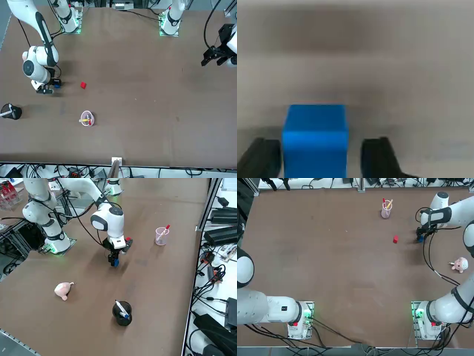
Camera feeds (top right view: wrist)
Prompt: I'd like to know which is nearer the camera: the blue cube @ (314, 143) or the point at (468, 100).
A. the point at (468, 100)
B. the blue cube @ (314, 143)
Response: B

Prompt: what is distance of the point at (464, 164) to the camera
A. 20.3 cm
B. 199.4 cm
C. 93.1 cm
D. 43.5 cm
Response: A

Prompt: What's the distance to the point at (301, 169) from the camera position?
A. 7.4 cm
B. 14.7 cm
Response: B

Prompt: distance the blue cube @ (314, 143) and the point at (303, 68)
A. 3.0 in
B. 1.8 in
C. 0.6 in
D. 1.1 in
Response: B

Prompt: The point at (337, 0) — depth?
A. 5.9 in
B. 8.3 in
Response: A

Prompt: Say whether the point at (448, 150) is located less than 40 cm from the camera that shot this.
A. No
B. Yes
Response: B

